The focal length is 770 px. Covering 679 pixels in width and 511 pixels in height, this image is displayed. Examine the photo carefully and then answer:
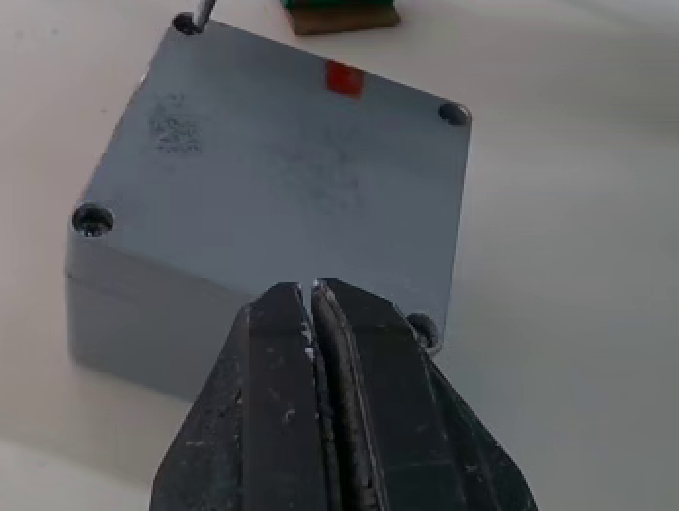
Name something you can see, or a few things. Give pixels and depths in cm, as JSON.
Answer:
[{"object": "lid", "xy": [284, 171], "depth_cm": 14.4}]

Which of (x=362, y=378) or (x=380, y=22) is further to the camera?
(x=380, y=22)

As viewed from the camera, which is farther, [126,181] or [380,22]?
[380,22]

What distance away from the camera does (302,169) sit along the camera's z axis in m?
0.146

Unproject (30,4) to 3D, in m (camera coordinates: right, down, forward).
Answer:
(-0.090, -0.074, 0.214)

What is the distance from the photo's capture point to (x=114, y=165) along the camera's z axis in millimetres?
133

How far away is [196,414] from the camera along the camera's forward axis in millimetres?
70

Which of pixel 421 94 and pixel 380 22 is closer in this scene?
pixel 421 94

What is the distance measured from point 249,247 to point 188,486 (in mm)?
73

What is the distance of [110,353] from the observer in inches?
5.89

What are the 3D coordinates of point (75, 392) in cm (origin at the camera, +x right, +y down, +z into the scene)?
(-5.4, 2.8, 15.3)

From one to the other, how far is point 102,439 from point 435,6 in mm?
191

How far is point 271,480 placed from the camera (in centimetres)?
6.0

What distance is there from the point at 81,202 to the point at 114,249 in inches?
0.42

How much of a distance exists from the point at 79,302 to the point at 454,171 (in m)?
0.077

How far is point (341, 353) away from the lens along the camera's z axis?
0.075 metres

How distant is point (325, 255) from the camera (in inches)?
5.36

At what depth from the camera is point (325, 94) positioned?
15.2cm
